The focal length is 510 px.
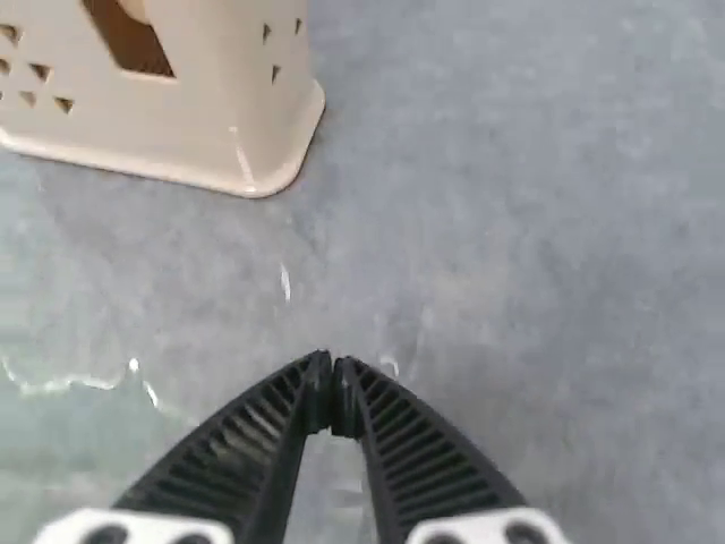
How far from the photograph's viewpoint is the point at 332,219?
196mm

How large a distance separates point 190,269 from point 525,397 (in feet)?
0.411

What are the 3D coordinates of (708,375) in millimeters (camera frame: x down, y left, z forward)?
(35, -111, 163)

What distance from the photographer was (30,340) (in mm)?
184

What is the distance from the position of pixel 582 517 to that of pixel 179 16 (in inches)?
7.04

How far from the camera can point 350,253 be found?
18.9 centimetres

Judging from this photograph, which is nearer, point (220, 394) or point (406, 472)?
point (406, 472)

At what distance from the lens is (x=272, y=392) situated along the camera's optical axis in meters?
0.108

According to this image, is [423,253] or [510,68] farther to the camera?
[510,68]

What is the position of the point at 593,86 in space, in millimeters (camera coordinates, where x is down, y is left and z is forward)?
(-74, -97, 213)

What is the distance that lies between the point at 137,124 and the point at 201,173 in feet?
0.096

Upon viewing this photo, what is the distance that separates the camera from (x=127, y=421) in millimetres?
169

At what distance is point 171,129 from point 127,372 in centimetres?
8.8

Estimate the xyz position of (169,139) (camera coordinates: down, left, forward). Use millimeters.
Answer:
(-48, 71, 195)

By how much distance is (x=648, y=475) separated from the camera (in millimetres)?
152

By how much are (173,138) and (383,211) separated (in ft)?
0.273

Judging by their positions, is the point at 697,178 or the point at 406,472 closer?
the point at 406,472

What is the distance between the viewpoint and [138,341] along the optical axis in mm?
181

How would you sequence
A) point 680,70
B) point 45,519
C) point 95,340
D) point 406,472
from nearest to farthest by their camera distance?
point 406,472 < point 45,519 < point 95,340 < point 680,70

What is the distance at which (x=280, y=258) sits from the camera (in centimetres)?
19.0

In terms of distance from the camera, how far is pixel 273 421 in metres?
0.099

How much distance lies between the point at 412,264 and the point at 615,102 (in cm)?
10.9

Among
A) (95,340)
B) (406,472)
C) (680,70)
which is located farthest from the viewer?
(680,70)
